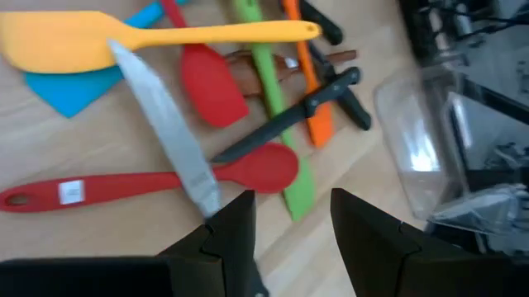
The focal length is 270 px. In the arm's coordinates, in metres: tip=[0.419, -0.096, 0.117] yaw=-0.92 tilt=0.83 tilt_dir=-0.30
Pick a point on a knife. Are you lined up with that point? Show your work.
Knife: at (169, 140)
Spot straight below the gripper: (183, 189)
Error right in the image ~ -0.010 m
Error up in the image ~ 0.033 m
Image right, in the arm's axes = (cos(yaw), sin(yaw)) = (cos(-0.92), sin(-0.92)) = (0.606, -0.796)
Image up, in the arm's axes = (-sin(yaw), cos(yaw)) = (0.796, 0.606)
Move = error right * image right + error up * image up = -0.010 * (0.606, -0.796) + 0.033 * (0.796, 0.606) = (0.020, 0.028) m
New position = tip + move = (0.419, -0.096) + (0.020, 0.028) = (0.439, -0.068) m
Length of the move = sqrt(0.020**2 + 0.028**2) = 0.034 m
Lined up (within 0.02 m)? 0.034 >= 0.02, so no
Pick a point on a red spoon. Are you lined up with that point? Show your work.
Red spoon: at (157, 177)
Spot straight below the gripper: (183, 189)
Error right in the image ~ -0.017 m
Error up in the image ~ 0.008 m
Image right, in the arm's axes = (cos(yaw), sin(yaw)) = (cos(-0.92), sin(-0.92)) = (0.606, -0.796)
Image up, in the arm's axes = (-sin(yaw), cos(yaw)) = (0.796, 0.606)
Move = error right * image right + error up * image up = -0.017 * (0.606, -0.796) + 0.008 * (0.796, 0.606) = (-0.004, 0.018) m
New position = tip + move = (0.419, -0.096) + (-0.004, 0.018) = (0.415, -0.078) m
Length of the move = sqrt((-0.004)**2 + 0.018**2) = 0.018 m
Lined up (within 0.02 m)? 0.018 < 0.02, so yes
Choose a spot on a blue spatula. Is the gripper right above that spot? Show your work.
Blue spatula: at (83, 78)
Spot straight below the gripper: (183, 189)
Error right in the image ~ -0.061 m
Error up in the image ~ 0.069 m
Image right, in the arm's axes = (cos(yaw), sin(yaw)) = (cos(-0.92), sin(-0.92)) = (0.606, -0.796)
Image up, in the arm's axes = (-sin(yaw), cos(yaw)) = (0.796, 0.606)
Move = error right * image right + error up * image up = -0.061 * (0.606, -0.796) + 0.069 * (0.796, 0.606) = (0.018, 0.090) m
New position = tip + move = (0.419, -0.096) + (0.018, 0.090) = (0.437, -0.006) m
Length of the move = sqrt(0.018**2 + 0.090**2) = 0.092 m
Lined up (within 0.02 m)? 0.092 >= 0.02, so no
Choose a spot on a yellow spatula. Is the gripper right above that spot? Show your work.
Yellow spatula: at (124, 37)
Spot straight below the gripper: (183, 189)
Error right in the image ~ -0.042 m
Error up in the image ~ 0.096 m
Image right, in the arm's axes = (cos(yaw), sin(yaw)) = (cos(-0.92), sin(-0.92)) = (0.606, -0.796)
Image up, in the arm's axes = (-sin(yaw), cos(yaw)) = (0.796, 0.606)
Move = error right * image right + error up * image up = -0.042 * (0.606, -0.796) + 0.096 * (0.796, 0.606) = (0.051, 0.092) m
New position = tip + move = (0.419, -0.096) + (0.051, 0.092) = (0.470, -0.004) m
Length of the move = sqrt(0.051**2 + 0.092**2) = 0.105 m
Lined up (within 0.02 m)? 0.105 >= 0.02, so no
